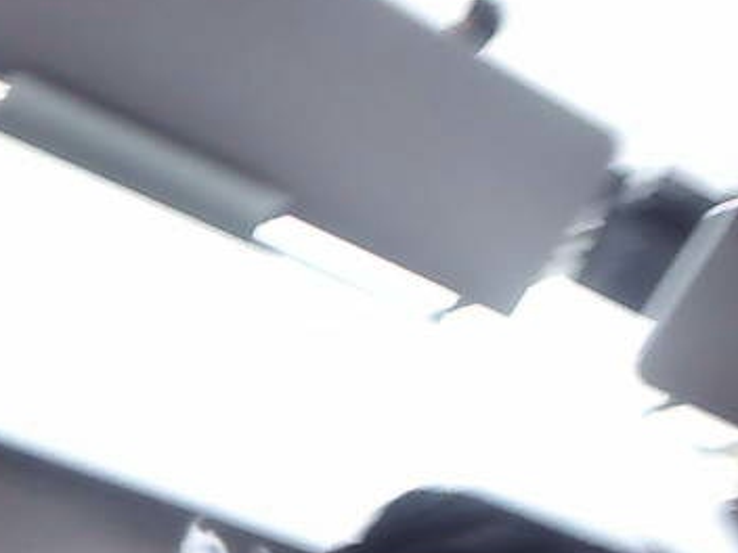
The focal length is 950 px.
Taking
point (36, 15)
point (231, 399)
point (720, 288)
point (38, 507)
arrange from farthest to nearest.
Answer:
point (720, 288) → point (36, 15) → point (231, 399) → point (38, 507)

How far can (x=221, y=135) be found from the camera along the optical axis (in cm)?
119.7

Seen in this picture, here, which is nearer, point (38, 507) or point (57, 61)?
point (38, 507)

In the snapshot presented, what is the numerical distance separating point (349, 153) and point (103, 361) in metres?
0.626

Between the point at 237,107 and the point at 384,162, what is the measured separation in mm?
213

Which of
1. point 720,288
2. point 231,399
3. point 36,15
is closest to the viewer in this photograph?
point 231,399

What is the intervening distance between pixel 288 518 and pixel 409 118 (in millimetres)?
732

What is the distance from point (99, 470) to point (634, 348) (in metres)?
1.119

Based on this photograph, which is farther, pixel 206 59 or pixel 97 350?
pixel 206 59

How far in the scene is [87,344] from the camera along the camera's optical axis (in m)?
0.698

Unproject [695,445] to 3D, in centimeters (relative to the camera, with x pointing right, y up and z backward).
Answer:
(45.3, -23.3, -137.7)

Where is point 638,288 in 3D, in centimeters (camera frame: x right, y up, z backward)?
(43.3, -1.7, -156.4)

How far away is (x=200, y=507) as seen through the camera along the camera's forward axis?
57.8cm

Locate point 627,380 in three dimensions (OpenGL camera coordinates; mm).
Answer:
(405, -161, -1534)

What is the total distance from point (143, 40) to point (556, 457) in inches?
26.43

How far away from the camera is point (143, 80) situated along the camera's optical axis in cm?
114.4

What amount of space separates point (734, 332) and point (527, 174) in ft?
1.342

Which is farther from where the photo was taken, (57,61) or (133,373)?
(57,61)

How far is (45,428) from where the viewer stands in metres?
0.569

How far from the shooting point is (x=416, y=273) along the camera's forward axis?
4.442 feet

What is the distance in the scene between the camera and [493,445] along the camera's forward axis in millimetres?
953

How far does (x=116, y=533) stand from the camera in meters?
0.556

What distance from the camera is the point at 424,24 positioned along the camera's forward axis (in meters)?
1.196
